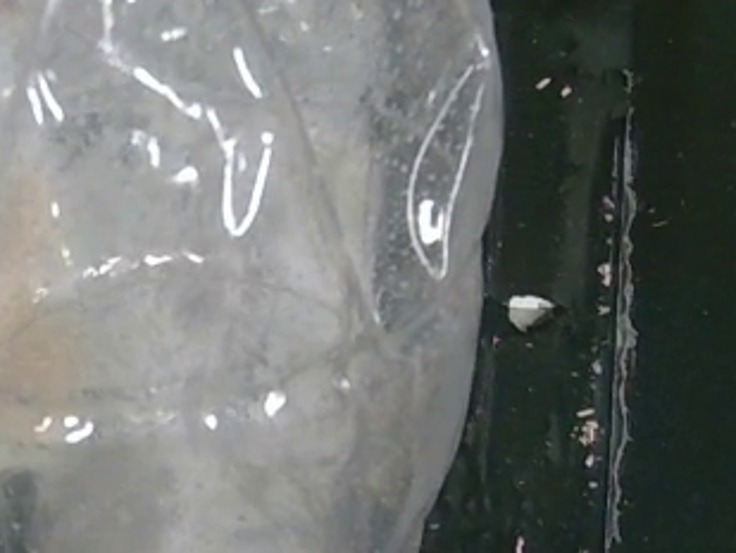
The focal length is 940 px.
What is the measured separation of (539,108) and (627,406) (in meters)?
0.10

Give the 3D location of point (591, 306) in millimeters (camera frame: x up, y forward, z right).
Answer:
(-11, 323, 71)

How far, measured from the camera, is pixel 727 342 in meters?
0.34

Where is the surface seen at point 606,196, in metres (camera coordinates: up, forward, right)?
(0.025, 0.332, 0.077)

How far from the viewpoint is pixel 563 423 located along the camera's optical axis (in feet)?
1.03

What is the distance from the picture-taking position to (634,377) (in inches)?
12.68

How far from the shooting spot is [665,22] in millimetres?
349

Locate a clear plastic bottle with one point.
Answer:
(146, 287)

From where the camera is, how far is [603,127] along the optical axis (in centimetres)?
33.5

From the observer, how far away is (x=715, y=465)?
329 millimetres

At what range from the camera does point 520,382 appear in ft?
1.02

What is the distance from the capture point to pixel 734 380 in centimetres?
33.7
